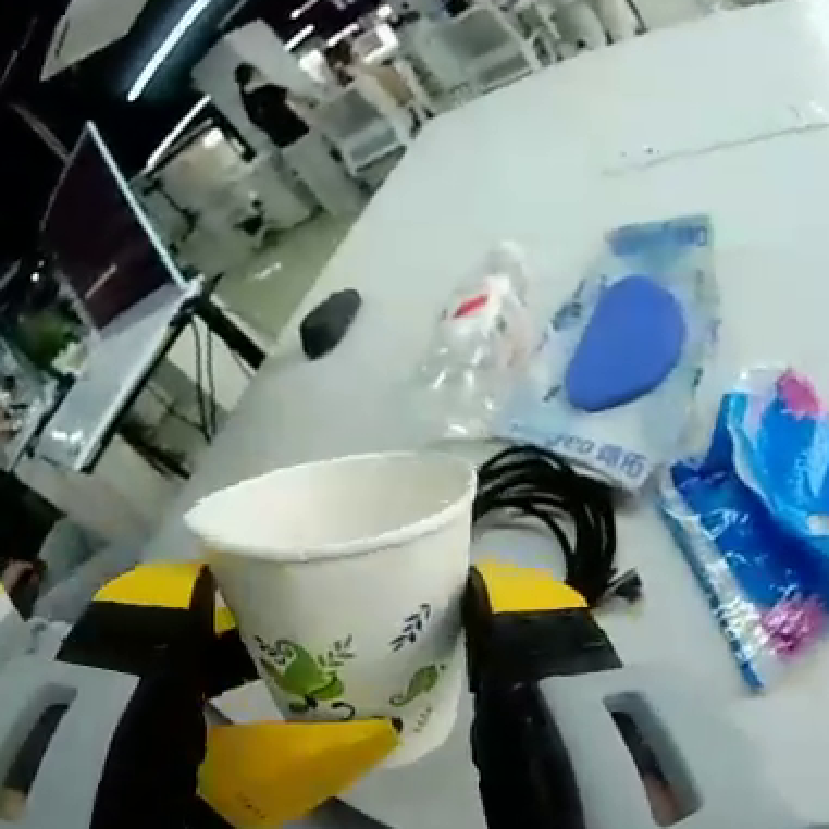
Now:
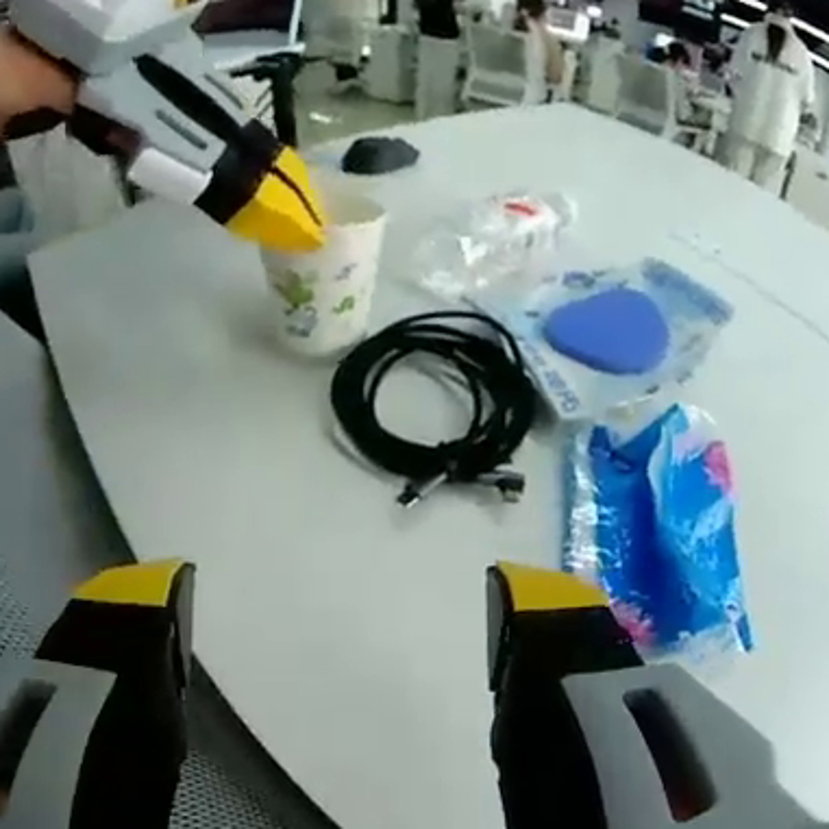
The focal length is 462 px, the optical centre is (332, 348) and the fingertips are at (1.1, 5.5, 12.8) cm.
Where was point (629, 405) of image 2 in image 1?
[688, 418]
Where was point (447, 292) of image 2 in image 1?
[469, 434]
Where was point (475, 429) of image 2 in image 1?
[571, 559]
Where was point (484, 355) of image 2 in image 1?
[541, 482]
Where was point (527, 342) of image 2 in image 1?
[564, 436]
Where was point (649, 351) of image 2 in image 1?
[669, 333]
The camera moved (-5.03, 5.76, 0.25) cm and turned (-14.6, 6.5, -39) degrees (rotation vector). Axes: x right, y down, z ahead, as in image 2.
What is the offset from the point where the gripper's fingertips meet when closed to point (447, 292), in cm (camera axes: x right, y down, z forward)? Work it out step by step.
In image 1: (469, 434)
Lens distortion: too large to triangulate
Depth by eye ≈ 31.6 cm
Right of the camera ≈ 8.1 cm
Down from the camera ≈ -3.9 cm
From the fingertips = (right, down, depth) − fingertips = (8.1, -3.9, 31.6) − (1.1, 5.5, 12.8) = (7.0, -9.4, 18.8) cm
Would the fingertips close on that exact spot? no
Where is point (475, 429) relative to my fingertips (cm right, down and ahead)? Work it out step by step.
In image 1: (571, 559)
Lens distortion: large, but it has little effect on this depth
With the camera's turn undone = (571, 559) rotated by (14.6, -6.5, 39) degrees = (368, 503)
Parallax in x = 368 − 475 = -107 px
Pixels from centre = 368 − 332 = 36 px
Depth = (focal length × move right − pixels from centre × move ahead) ÷ parallax = (462 × (-5.03) − 36 × 0.25) ÷ (-107) = (-2323.86 − 9) ÷ (-107) = -2332.86 ÷ (-107) = 21.8 cm
Right of the camera ≈ 7.1 cm
Down from the camera ≈ 4.0 cm
From the fingertips = (right, down, depth) − fingertips = (7.1, 4.0, 21.8) − (1.1, 5.5, 12.8) = (6.0, -1.5, 9.0) cm
Would the fingertips close on that exact spot? no
